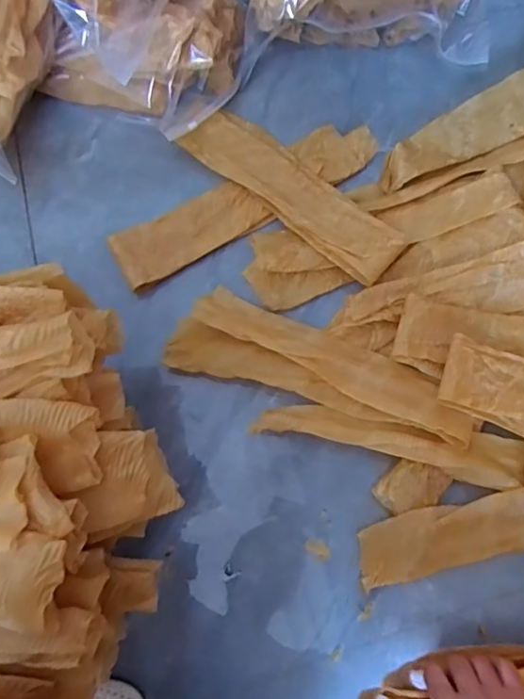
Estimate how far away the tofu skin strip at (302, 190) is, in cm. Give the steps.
Edge pixels: (202, 122), (391, 263)
True span: about 31.0 cm
Span in the image = sqrt((391 - 202)^2 + (263 - 122)^2) = 236 px
Focal length: about 530 px
Depth = focal length * true span / span in the image = 530 * 31.0 / 236 = 69.6 cm
